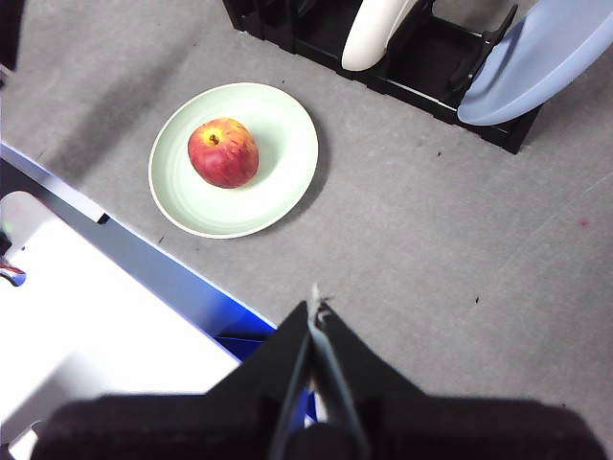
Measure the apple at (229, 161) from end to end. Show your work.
Real size ~ 7.5 cm
Opposite edges: (204, 124), (244, 183)
Size in pixels = sqrt((244 - 204)**2 + (183 - 124)**2) = 71 px
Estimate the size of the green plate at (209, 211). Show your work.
Real size ~ 19.7 cm
Opposite edges: (150, 188), (315, 133)
Size in pixels = sqrt((315 - 150)**2 + (188 - 133)**2) = 174 px
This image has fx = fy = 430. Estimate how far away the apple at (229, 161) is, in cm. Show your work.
Distance = focal length * real size / size in pixels = 430 * 7.5 / 71 = 45.4 cm
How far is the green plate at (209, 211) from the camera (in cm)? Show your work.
Distance = focal length * real size / size in pixels = 430 * 19.7 / 174 = 48.7 cm
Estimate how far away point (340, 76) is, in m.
0.54
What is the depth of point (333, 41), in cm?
55.4
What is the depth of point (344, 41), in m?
0.55
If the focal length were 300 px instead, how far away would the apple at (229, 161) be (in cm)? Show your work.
Distance = focal length * real size / size in pixels = 300 * 7.5 / 71 = 31.7 cm
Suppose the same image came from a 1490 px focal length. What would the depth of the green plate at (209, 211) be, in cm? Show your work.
Distance = focal length * real size / size in pixels = 1490 * 19.7 / 174 = 168.7 cm
